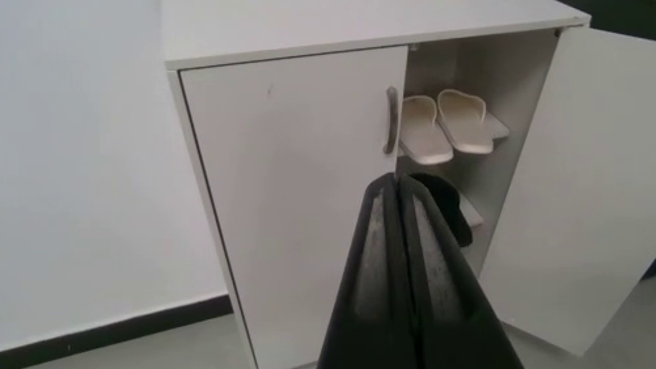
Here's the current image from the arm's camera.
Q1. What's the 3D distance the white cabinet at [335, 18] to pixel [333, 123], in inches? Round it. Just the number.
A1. 5

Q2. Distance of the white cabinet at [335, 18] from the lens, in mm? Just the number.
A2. 566

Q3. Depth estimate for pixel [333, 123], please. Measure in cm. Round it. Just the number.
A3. 58

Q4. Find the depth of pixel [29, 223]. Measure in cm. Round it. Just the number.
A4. 91

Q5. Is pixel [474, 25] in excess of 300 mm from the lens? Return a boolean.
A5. True

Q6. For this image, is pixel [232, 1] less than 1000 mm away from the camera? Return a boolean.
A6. True

